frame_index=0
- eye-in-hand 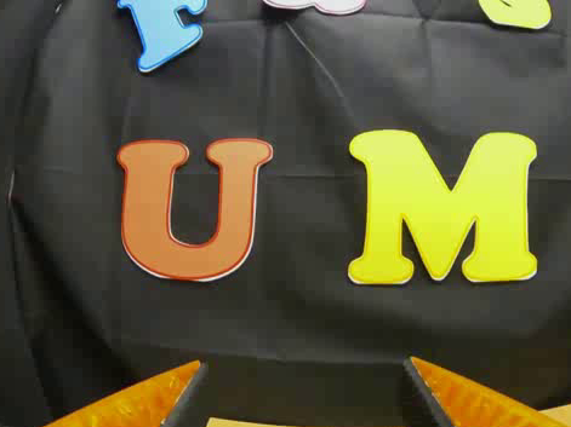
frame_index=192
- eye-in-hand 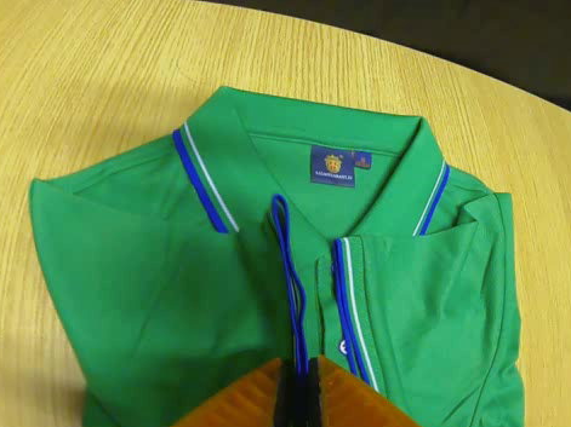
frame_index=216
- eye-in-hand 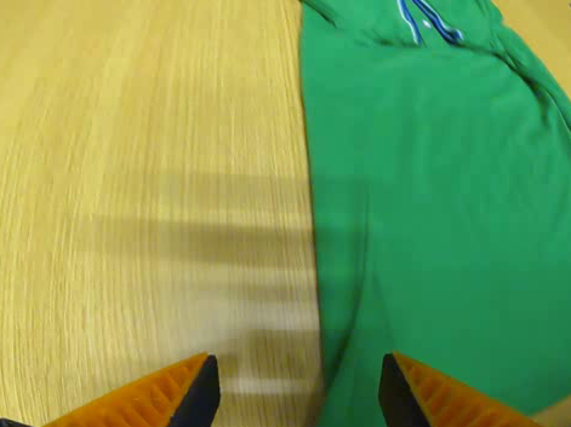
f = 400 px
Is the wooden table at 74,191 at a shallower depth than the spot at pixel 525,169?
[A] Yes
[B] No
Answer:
A
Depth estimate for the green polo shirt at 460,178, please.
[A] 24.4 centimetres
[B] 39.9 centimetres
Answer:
A
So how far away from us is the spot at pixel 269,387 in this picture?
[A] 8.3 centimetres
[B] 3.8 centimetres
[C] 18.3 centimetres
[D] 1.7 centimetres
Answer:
C
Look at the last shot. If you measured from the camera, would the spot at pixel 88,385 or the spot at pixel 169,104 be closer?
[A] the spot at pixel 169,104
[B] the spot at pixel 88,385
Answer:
B
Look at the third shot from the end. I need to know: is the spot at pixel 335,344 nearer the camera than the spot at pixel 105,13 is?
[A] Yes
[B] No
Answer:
A
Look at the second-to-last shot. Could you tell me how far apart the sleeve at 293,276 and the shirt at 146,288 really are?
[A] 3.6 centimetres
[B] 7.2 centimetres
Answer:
B
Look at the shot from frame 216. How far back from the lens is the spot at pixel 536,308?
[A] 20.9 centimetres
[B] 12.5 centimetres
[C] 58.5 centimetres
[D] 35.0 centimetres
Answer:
A
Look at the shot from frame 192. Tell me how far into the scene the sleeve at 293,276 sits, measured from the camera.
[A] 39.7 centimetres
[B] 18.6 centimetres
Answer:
B
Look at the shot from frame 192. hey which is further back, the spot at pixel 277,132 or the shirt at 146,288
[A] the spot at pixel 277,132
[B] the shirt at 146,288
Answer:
A
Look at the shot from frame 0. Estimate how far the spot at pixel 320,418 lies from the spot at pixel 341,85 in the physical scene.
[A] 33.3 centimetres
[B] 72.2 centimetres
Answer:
B
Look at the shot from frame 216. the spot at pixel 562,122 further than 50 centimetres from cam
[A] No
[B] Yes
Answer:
A
